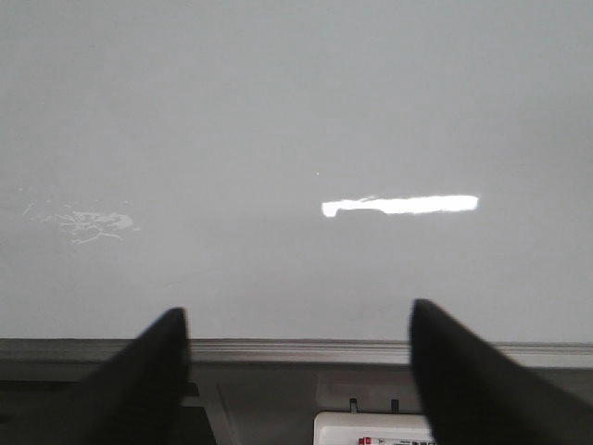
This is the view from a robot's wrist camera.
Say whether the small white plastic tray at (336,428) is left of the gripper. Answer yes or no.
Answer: no
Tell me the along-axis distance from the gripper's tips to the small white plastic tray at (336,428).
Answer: About 9.5 inches along the axis.
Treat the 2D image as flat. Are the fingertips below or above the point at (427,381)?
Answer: In the 2D image, the fingertips are above the point at (427,381).
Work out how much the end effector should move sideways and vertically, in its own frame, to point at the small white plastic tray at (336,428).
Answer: You'd move 1.5 inches right and 11.0 inches down.
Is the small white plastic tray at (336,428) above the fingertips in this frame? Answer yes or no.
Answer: No.
